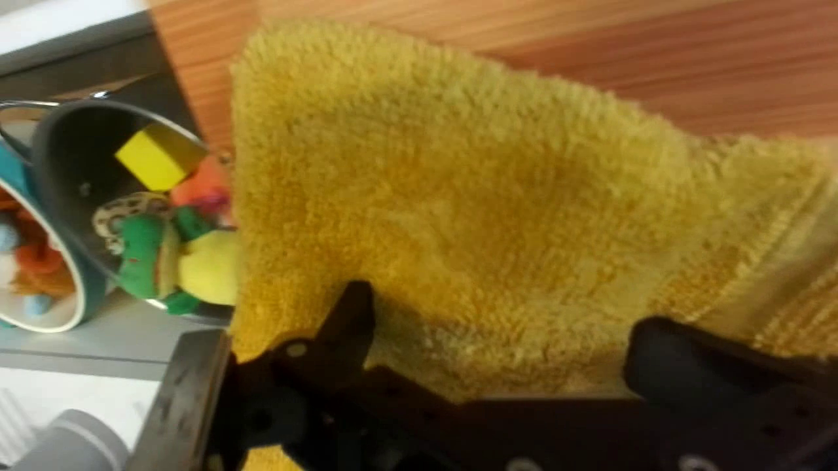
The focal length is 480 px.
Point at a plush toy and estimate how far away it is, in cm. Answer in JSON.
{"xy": [179, 269], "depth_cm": 22.4}
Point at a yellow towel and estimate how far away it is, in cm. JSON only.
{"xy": [455, 178], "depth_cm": 12.5}
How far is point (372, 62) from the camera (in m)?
0.121
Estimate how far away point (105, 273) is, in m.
0.257
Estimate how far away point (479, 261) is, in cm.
13.0
